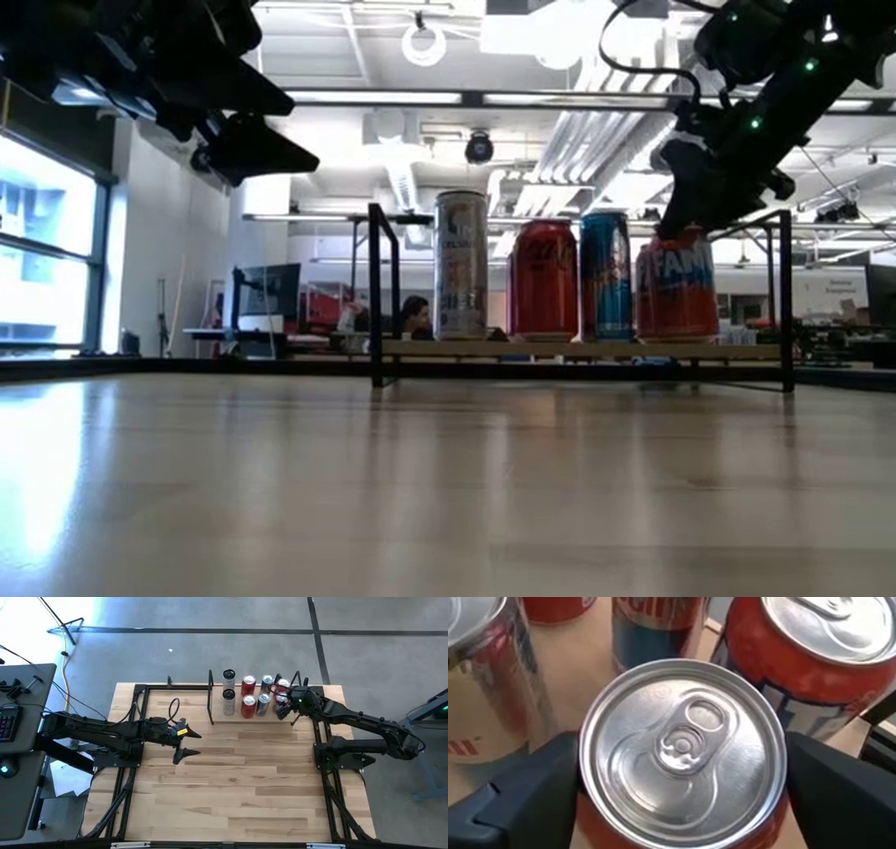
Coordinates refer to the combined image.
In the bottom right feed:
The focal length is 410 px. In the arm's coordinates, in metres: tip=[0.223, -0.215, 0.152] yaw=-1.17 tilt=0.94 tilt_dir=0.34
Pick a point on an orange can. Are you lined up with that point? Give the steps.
Orange can: at (682, 764)
Going straight down, the gripper lands at: (690, 748)
Error right in the picture: about -0.004 m
Error up in the picture: about -0.006 m
Picture right, in the arm's axes = (cos(yaw), sin(yaw)) = (cos(-1.17), sin(-1.17)) = (0.390, -0.921)
Picture up, in the arm's axes = (-sin(yaw), cos(yaw)) = (0.921, 0.390)
Move = error right * picture right + error up * picture up = -0.004 * (0.390, -0.921) + (-0.006) * (0.921, 0.390) = (-0.007, 0.001) m
New position = tip + move = (0.223, -0.215) + (-0.007, 0.001) = (0.216, -0.214) m
Length of the move = sqrt((-0.007)^2 + 0.001^2) = 0.007 m
Lined up (within 0.02 m)? 0.007 < 0.02, so yes
